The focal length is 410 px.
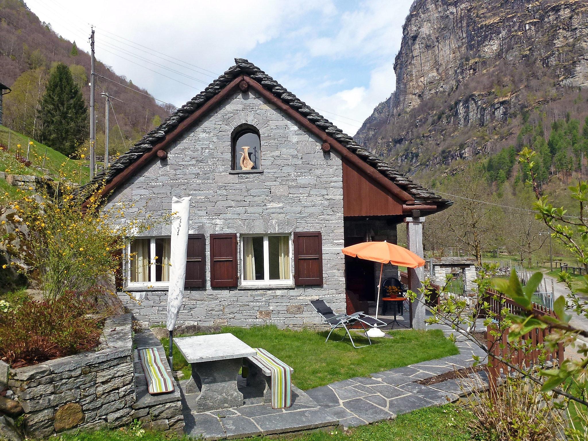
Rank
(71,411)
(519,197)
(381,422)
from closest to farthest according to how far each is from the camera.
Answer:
(71,411), (381,422), (519,197)

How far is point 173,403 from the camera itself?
4289 mm

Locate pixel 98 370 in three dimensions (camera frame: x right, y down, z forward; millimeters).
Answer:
(-1965, 1504, 4078)

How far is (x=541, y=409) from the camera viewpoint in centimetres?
399

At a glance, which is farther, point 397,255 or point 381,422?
point 397,255

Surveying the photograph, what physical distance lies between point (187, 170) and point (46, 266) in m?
4.79

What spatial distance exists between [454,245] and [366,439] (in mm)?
28506

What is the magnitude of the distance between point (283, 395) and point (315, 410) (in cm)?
42

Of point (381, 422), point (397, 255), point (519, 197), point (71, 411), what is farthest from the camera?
point (519, 197)

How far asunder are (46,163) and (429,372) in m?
13.9

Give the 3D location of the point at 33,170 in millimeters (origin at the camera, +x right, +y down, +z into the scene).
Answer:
(-4663, -886, 7266)

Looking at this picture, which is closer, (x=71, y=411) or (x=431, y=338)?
(x=71, y=411)

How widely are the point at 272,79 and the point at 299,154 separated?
6.56ft

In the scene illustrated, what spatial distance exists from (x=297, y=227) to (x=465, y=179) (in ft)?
64.6

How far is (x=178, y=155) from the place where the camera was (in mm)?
9828

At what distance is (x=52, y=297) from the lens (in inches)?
209

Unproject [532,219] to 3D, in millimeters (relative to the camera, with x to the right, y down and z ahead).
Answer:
(18785, -79, 31984)

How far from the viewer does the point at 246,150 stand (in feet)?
33.4

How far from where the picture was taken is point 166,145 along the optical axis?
32.1 feet

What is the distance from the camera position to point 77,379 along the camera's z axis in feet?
12.9

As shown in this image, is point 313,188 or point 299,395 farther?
point 313,188

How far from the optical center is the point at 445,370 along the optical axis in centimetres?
660

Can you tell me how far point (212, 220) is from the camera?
9672 millimetres
